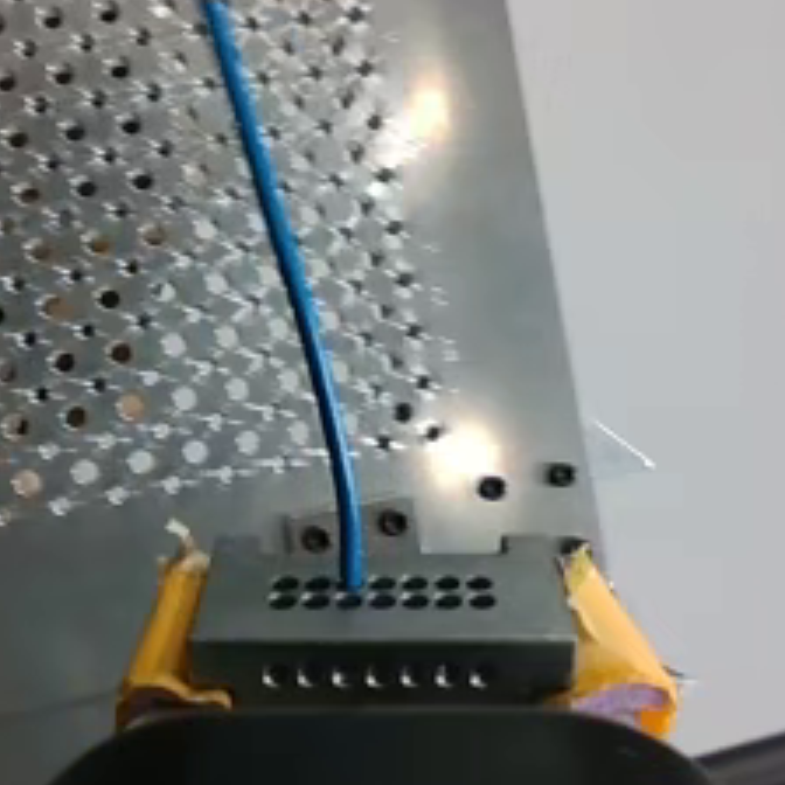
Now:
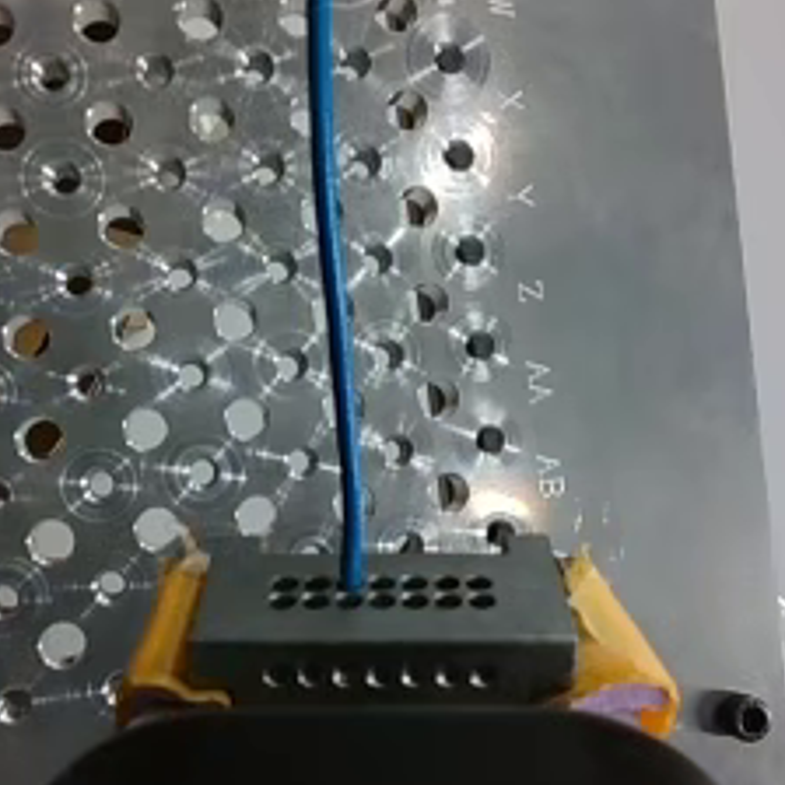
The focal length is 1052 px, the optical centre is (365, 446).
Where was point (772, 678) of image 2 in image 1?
[578, 454]
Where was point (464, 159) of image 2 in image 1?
[387, 176]
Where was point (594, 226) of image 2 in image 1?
[461, 208]
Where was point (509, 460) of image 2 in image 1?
[423, 341]
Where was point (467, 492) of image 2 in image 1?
[401, 360]
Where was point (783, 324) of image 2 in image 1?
[581, 256]
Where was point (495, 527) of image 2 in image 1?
[418, 378]
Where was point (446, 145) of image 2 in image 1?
[377, 169]
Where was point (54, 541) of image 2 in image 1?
[183, 396]
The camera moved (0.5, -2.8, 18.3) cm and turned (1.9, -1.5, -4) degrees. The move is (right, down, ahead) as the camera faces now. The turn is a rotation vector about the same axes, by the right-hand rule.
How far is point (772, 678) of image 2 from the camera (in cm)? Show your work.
Same point in image 1: (578, 454)
Lens distortion: small
Without the rotation = (578, 454) rotated by (-1.9, 1.5, 4) degrees = (605, 505)
Disparity in y = 505 − 678 = -173 px
Pixels from centre = 505 − 446 = 59 px
Depth = (focal length × move down − pixels from centre × move ahead) / disparity = (1052 × (-2.8) − 59 × 18.3) / (-173) = (-2945.6 − 1079.7) / (-173) = -4025.3 / (-173) = 23.3 cm
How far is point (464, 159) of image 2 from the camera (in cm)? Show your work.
Same point in image 1: (387, 176)
Lens distortion: small
Without the rotation = (387, 176) rotated by (-1.9, 1.5, 4) degrees = (432, 216)
Disparity in y = 216 − 159 = 57 px
Pixels from centre = 216 − 446 = -230 px
Depth = (focal length × move down − pixels from centre × move ahead) / disparity = (1052 × (-2.8) − (-230) × 18.3) / 57 = (-2945.6 − (-4209)) / 57 = 1263.4 / 57 = 22.2 cm
